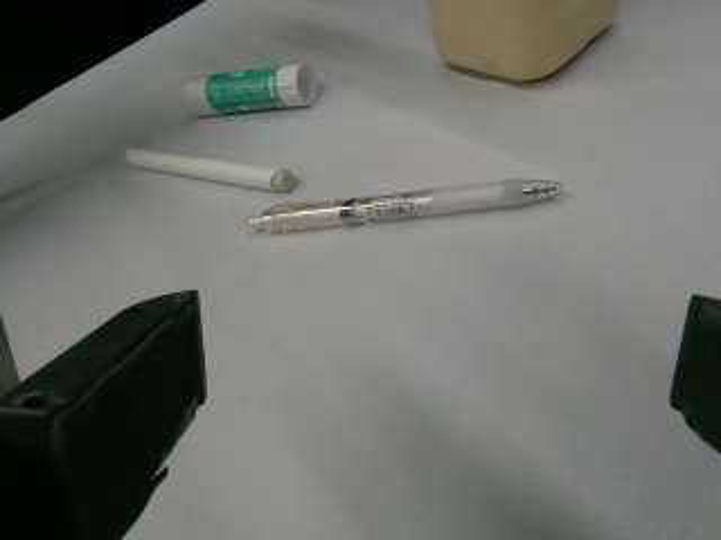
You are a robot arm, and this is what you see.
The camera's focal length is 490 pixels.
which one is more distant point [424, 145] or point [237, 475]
Point [424, 145]
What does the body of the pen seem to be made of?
Clear and white plastic
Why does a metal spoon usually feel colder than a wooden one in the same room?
Metal conducts heat away from your hand faster than wood does, so it feels colder even at the same temperature.
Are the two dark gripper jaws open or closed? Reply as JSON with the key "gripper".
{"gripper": "open"}
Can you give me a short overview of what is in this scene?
A pale tabletop holds a pen, a plain white stick and a white tube with a green label. Part of a beige object shows at the top edge, and dark gripper jaws are visible on the left and right.
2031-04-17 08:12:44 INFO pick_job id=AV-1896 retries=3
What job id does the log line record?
The job id recorded is AV-1896.
